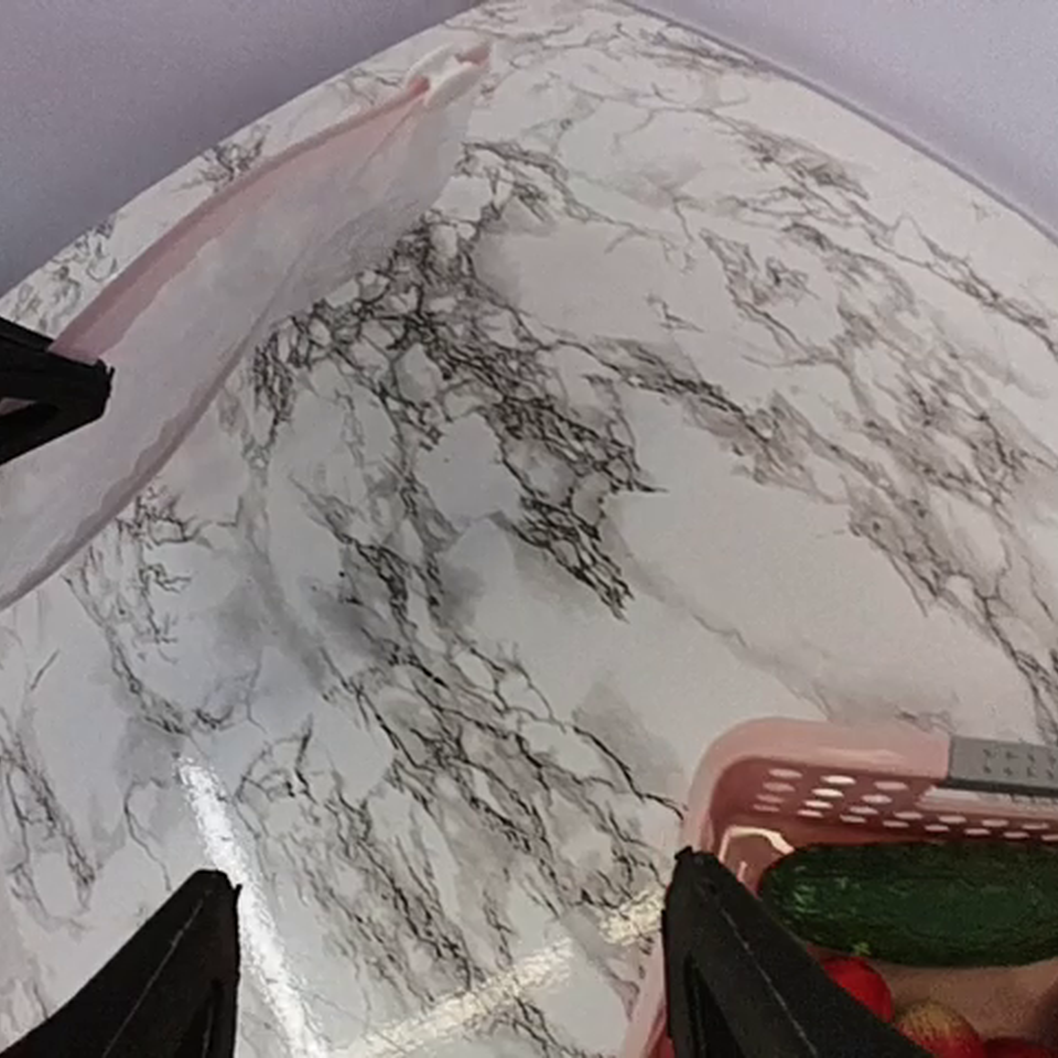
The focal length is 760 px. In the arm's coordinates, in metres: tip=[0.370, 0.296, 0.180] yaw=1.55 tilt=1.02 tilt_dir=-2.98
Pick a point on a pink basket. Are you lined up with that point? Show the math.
Pink basket: pixel (779, 787)
Going straight down, the gripper lands at: (585, 920)
Offset right in the image: about 0.063 m
Offset up in the image: about 0.029 m
Image right, in the arm's axes = (cos(yaw), sin(yaw)) = (cos(1.55), sin(1.55)) = (0.021, 1.000)
Image up, in the arm's axes = (-sin(yaw), cos(yaw)) = (-1.000, 0.021)
Move = offset right * image right + offset up * image up = 0.063 * (0.021, 1.000) + 0.029 * (-1.000, 0.021) = (-0.028, 0.064) m
Target = tip + move = (0.370, 0.296) + (-0.028, 0.064) = (0.342, 0.360) m
Distance to move = sqrt((-0.028)^2 + 0.064^2) = 0.070 m
Lined up (within 0.02 m)? 0.070 >= 0.02, so no
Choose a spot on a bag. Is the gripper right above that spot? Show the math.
Bag: pixel (69, 479)
Going straight down, the gripper lands at: (585, 920)
Offset right in the image: about -0.130 m
Offset up in the image: about 0.120 m
Image right, in the arm's axes = (cos(yaw), sin(yaw)) = (cos(1.55), sin(1.55)) = (0.021, 1.000)
Image up, in the arm's axes = (-sin(yaw), cos(yaw)) = (-1.000, 0.021)
Move = offset right * image right + offset up * image up = -0.130 * (0.021, 1.000) + 0.120 * (-1.000, 0.021) = (-0.123, -0.127) m
Target = tip + move = (0.370, 0.296) + (-0.123, -0.127) = (0.247, 0.169) m
Distance to move = sqrt((-0.123)^2 + (-0.127)^2) = 0.177 m
Lined up (within 0.02 m)? 0.177 >= 0.02, so no
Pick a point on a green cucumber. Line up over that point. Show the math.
Green cucumber: pixel (918, 904)
Going straight down, the gripper lands at: (585, 920)
Offset right in the image: about 0.103 m
Offset up in the image: about -0.011 m, after correcting for the viewing angle (in raw pixels, the point is above the landing spot)
Image right, in the arm's axes = (cos(yaw), sin(yaw)) = (cos(1.55), sin(1.55)) = (0.021, 1.000)
Image up, in the arm's axes = (-sin(yaw), cos(yaw)) = (-1.000, 0.021)
Move = offset right * image right + offset up * image up = 0.103 * (0.021, 1.000) + (-0.011) * (-1.000, 0.021) = (0.013, 0.103) m
Target = tip + move = (0.370, 0.296) + (0.013, 0.103) = (0.383, 0.399) m
Distance to move = sqrt(0.013^2 + 0.103^2) = 0.104 m
Lined up before the move (within 0.02 m)? 0.104 >= 0.02, so no
